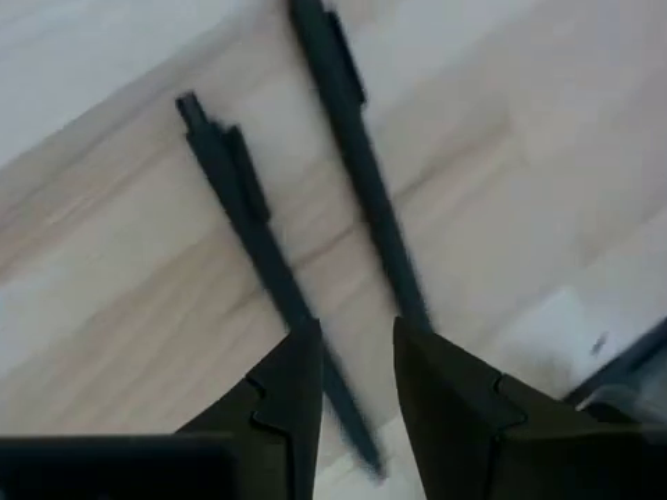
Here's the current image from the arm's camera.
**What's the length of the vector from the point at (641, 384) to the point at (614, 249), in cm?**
Roughly 6cm.

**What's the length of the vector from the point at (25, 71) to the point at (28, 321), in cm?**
Roughly 7cm.

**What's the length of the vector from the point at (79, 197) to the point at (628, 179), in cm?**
Roughly 19cm.

